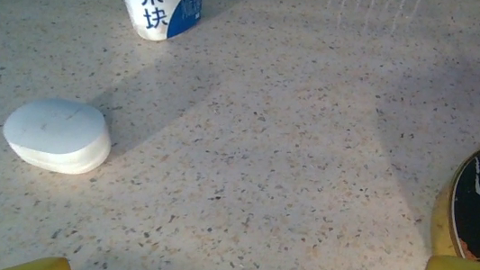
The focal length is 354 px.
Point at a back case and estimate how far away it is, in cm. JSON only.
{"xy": [57, 135], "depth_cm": 19.6}
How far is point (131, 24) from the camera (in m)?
0.319
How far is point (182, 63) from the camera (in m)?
0.283
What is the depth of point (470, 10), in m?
0.350
